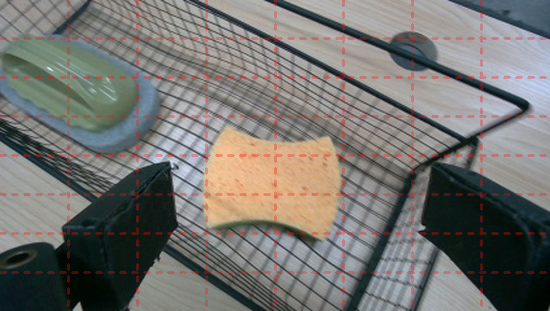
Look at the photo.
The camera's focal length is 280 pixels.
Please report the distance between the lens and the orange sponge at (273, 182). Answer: ~221 millimeters
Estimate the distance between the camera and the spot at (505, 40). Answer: ~288 millimeters
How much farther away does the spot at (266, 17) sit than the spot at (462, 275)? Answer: ~87 millimeters
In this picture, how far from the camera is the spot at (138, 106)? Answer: ~233 millimeters
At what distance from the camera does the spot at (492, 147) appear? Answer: ~248 millimeters
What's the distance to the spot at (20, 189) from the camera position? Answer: ~232 millimeters
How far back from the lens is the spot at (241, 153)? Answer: ~229 millimeters
